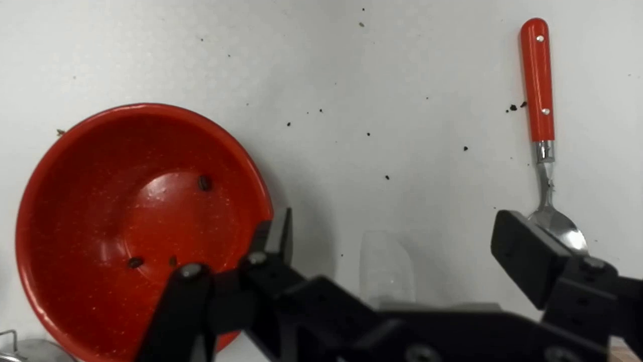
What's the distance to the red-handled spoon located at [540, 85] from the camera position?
The range from the camera to the red-handled spoon located at [540, 85] is 25.2 cm.
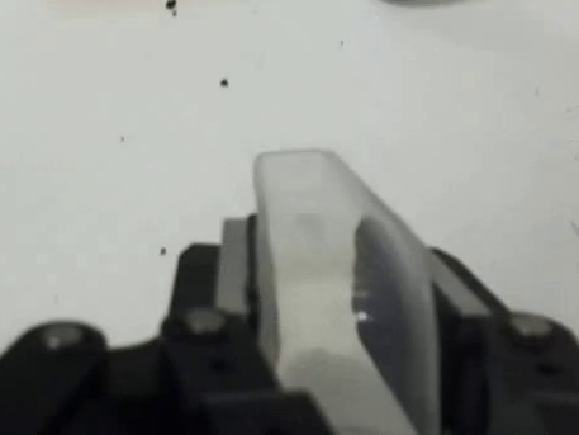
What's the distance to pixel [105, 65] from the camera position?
The range from the camera to pixel [105, 65] is 36.9 cm.
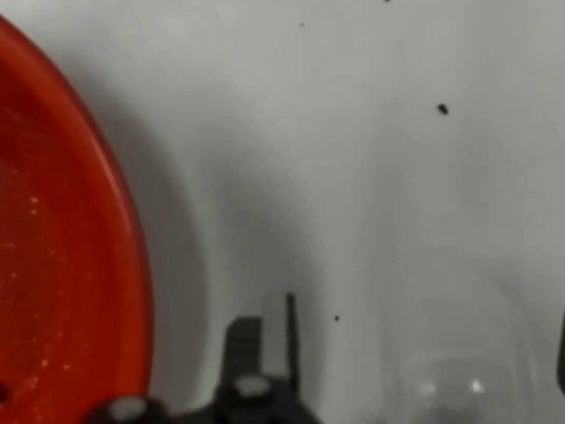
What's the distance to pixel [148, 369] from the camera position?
The range from the camera to pixel [148, 369] is 18.5 cm.
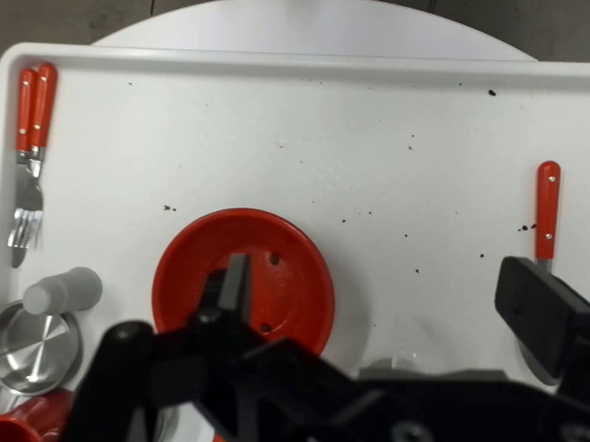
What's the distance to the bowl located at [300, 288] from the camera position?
The range from the camera to the bowl located at [300, 288] is 44.5 cm.
